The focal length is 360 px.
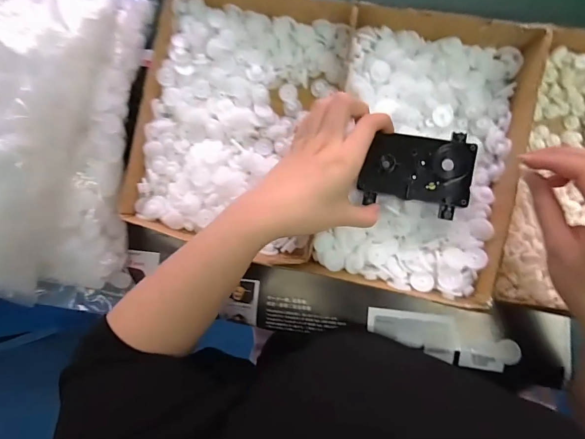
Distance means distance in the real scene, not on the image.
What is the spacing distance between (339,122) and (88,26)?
26.0 centimetres

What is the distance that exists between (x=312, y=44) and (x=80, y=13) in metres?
0.228

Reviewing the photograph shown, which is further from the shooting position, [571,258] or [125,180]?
[125,180]

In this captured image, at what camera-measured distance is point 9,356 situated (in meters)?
1.215

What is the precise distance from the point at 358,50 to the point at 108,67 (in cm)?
26.0

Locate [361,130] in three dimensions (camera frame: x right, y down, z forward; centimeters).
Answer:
(5.9, -7.7, 31.1)

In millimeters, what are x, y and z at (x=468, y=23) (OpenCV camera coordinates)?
(165, -184, 339)

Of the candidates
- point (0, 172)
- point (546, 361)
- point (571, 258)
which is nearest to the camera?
point (571, 258)

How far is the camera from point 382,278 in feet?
1.180

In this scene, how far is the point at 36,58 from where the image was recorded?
0.308 meters

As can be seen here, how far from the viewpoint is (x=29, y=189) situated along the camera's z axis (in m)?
0.338

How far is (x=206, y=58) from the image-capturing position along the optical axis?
1.290 ft

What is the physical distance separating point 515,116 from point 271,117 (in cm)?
24.3

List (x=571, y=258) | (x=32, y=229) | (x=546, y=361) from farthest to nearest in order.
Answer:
(x=546, y=361) > (x=32, y=229) > (x=571, y=258)

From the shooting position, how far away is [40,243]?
36.8cm

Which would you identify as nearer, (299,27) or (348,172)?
(348,172)

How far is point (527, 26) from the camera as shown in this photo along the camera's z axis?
0.327 m

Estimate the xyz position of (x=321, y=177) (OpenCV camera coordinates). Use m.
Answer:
(0.024, -0.035, 0.298)

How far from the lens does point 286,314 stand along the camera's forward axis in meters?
0.403

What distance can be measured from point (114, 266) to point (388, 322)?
0.307 metres

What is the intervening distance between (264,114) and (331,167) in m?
0.140

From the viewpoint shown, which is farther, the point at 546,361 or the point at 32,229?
the point at 546,361

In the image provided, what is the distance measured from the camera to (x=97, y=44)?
355 mm
